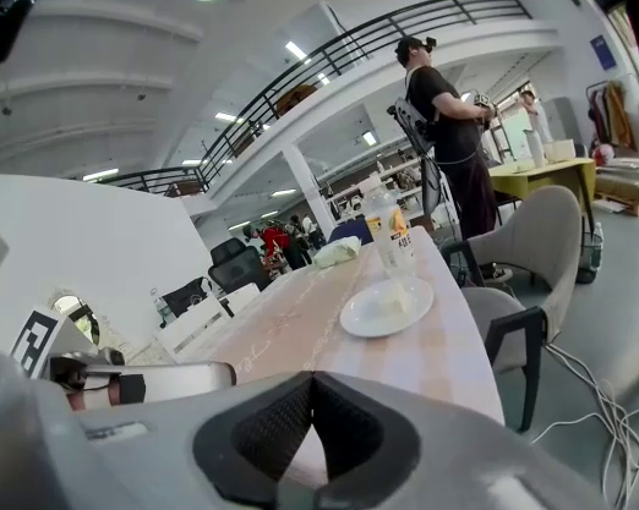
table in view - Yes.
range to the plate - 27 cm.
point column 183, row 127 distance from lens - 301 cm.
